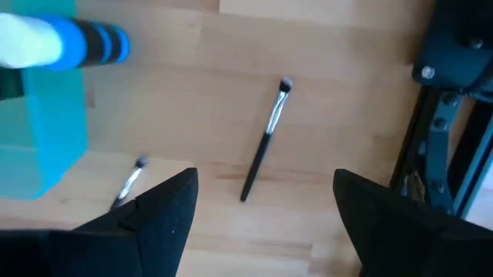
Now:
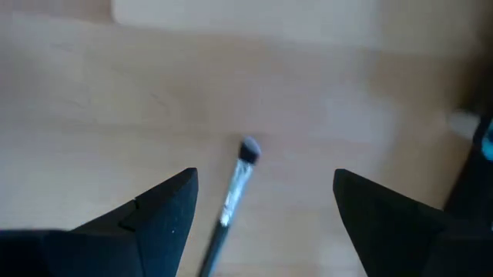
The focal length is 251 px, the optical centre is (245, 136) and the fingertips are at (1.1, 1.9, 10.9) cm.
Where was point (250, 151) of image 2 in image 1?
[286, 85]
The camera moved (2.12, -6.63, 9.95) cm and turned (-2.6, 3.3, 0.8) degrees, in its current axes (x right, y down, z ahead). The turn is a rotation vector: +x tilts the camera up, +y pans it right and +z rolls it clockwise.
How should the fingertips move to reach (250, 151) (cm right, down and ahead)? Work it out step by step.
Same point in image 1: (286, 85)
Lens distortion: small
Corrected for the turn = (286, 85) rotated by (2.6, -3.3, -0.8) degrees = (271, 73)
Shift in y = 73 - 151 = -78 px
Pixels from centre = 73 - 136 = -63 px
Depth = (focal length * move down - pixels from centre * move ahead) / shift = (251 * (-6.63) - (-63) * 9.95) / (-78) = (-1664.13 - (-626.85)) / (-78) = -1037.28 / (-78) = 13.3 cm
Right of the camera = (x - centre x) * depth / focal length = (250 - 245) * 13.3 / 251 = 0.3 cm
Down from the camera = (y - centre y) * depth / focal length = (151 - 136) * 13.3 / 251 = 0.8 cm
From the fingertips = (right, down, depth) - fingertips = (0.3, 0.8, 13.3) - (1.1, 1.9, 10.9) = (-0.8, -1.1, 2.4) cm
Between the fingers? no
